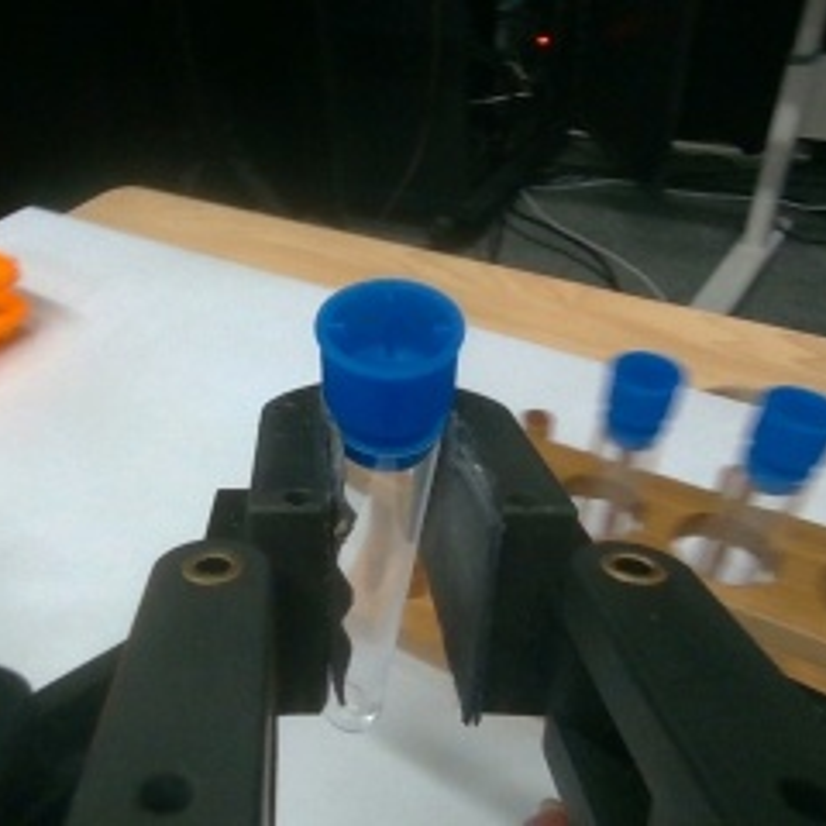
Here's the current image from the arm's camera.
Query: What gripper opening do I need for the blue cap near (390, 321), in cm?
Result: Around 1.2 cm, I'd say.
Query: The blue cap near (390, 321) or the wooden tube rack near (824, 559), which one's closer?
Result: The blue cap is nearer.
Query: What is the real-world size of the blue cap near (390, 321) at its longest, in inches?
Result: 0.7 in end to end.
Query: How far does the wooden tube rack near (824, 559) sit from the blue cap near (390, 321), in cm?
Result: Around 15.3 cm, point to point.
